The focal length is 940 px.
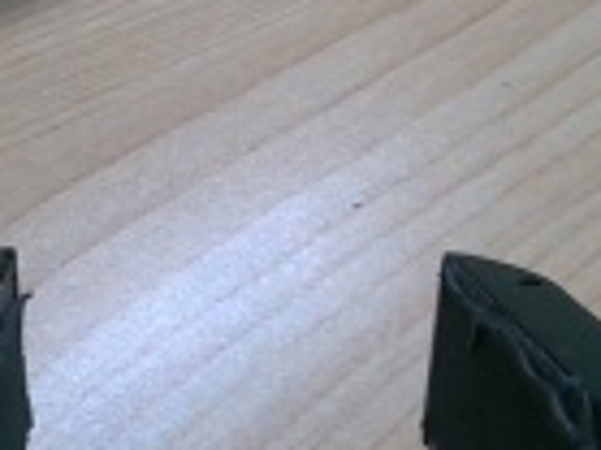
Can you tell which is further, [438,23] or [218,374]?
[438,23]

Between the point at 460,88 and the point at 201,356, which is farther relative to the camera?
the point at 460,88

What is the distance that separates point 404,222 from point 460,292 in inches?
2.66

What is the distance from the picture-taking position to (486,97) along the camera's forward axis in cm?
19.3

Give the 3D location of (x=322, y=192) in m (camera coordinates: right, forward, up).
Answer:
(0.003, 0.169, 0.005)

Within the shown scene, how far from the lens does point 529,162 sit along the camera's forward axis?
0.615 feet

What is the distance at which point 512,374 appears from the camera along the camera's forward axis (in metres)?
0.091

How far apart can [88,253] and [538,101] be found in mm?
98

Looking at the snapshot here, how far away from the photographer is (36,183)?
0.152 meters

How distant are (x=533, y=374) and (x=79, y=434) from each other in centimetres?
7.0

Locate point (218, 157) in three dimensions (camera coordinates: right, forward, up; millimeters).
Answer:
(-15, 166, 11)

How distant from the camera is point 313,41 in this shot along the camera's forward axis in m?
0.188

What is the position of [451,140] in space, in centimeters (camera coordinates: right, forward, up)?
(2.8, 18.5, 1.5)

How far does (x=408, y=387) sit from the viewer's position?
0.153 metres

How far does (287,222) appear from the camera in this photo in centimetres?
16.3

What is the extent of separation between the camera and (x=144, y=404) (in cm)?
13.7

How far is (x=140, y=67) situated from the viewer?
172 mm

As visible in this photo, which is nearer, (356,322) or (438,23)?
(356,322)

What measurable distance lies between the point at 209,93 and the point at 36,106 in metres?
0.032

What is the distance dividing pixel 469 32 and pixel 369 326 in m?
0.075

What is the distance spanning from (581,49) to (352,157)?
0.064 meters
